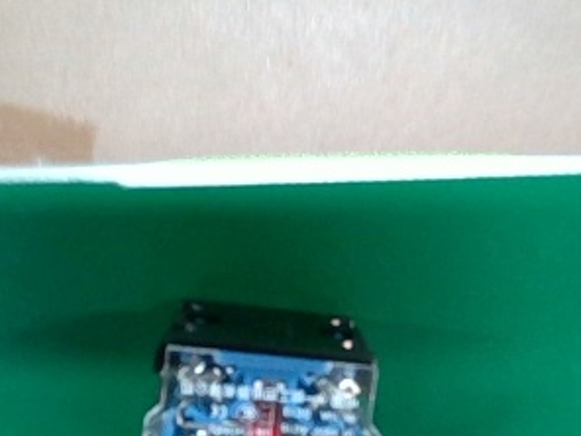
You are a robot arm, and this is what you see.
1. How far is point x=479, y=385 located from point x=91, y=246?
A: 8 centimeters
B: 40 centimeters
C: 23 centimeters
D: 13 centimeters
A
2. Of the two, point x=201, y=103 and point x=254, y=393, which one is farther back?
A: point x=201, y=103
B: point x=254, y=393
A
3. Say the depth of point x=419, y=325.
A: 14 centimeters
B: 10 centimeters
A
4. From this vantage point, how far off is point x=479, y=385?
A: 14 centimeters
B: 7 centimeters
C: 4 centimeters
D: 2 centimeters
A
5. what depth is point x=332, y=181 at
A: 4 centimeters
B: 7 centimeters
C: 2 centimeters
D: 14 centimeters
D
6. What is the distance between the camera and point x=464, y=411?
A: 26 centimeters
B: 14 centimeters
B
